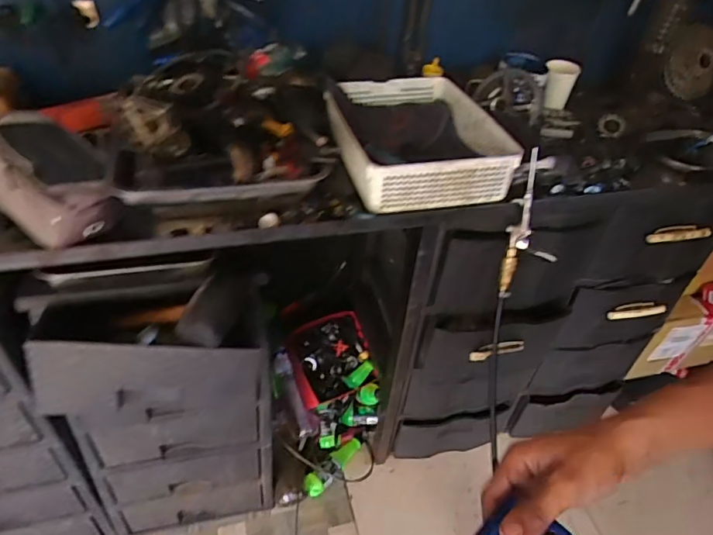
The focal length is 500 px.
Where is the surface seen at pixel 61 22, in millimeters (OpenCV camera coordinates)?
(-485, -403, 822)

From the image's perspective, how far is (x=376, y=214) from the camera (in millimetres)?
749

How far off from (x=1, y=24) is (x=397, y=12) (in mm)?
681

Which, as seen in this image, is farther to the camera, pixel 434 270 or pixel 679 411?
pixel 434 270

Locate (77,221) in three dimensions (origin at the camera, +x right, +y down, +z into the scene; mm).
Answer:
(-343, -57, 616)

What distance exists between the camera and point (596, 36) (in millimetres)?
1073

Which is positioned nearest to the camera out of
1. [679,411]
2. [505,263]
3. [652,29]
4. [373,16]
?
[679,411]

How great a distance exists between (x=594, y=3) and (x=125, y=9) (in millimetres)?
899

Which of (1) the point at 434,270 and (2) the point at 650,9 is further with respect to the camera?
(2) the point at 650,9

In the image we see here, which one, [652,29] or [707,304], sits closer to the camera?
[652,29]

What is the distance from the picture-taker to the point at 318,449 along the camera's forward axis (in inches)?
52.98

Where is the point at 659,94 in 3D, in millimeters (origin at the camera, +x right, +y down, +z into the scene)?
(695, -396, 1148)

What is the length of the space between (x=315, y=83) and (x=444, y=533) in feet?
3.590

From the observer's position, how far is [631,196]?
0.863 metres

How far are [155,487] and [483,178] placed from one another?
37.03 inches

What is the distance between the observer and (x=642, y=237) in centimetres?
97.6

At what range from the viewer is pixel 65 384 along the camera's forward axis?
2.311 ft

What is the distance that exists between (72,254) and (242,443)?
1.936 ft

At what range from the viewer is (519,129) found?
0.903m

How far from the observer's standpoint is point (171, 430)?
0.985 meters

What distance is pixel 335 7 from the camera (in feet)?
3.024

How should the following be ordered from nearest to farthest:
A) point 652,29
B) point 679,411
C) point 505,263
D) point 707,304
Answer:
1. point 679,411
2. point 505,263
3. point 652,29
4. point 707,304

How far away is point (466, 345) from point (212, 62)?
69.7cm
